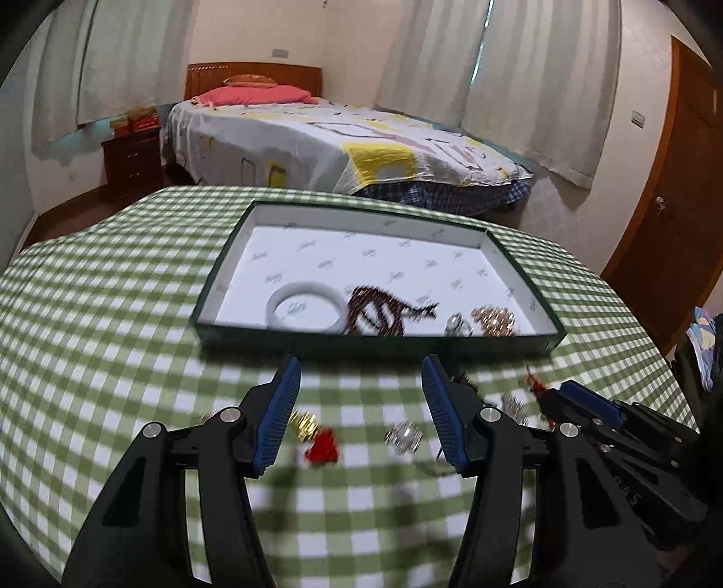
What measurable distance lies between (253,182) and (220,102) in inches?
51.04

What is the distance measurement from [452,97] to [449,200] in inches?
45.61

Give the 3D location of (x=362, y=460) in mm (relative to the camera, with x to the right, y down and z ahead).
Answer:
(0, 102, 147)

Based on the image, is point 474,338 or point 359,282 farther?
point 359,282

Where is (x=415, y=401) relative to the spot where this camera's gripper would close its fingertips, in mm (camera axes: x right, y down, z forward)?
(39, 44, 55)

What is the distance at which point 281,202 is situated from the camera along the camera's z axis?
32.5cm

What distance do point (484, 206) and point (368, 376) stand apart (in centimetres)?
117.3

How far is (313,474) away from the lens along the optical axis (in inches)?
5.30

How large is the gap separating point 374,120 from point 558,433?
133.7 cm

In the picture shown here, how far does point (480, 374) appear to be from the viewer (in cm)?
21.3

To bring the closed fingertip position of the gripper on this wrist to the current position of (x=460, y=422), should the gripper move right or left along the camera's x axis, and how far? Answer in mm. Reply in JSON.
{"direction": "right", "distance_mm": 31}

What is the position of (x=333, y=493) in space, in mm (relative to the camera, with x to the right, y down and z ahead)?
(-16, 115, 128)

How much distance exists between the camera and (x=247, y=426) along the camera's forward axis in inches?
2.87

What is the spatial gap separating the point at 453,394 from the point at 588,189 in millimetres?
1777

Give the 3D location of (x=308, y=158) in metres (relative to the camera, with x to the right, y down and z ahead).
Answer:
(-0.116, -0.290, 0.549)

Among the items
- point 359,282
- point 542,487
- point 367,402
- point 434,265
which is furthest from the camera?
point 434,265

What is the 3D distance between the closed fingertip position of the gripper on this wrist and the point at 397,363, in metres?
0.086

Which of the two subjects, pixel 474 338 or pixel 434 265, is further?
pixel 434 265

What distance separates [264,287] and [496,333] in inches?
8.77

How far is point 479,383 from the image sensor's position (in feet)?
0.676

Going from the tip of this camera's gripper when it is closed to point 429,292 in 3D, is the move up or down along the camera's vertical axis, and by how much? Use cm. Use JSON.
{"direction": "up", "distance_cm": 3.4}

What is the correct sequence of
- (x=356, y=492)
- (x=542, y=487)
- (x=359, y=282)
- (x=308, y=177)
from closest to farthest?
(x=542, y=487), (x=356, y=492), (x=359, y=282), (x=308, y=177)

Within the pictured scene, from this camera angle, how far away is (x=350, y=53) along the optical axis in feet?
6.129

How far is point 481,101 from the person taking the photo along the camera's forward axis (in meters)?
1.344

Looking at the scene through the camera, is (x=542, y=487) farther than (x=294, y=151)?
No

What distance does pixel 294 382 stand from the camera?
0.356 feet

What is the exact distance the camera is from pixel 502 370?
8.66 inches
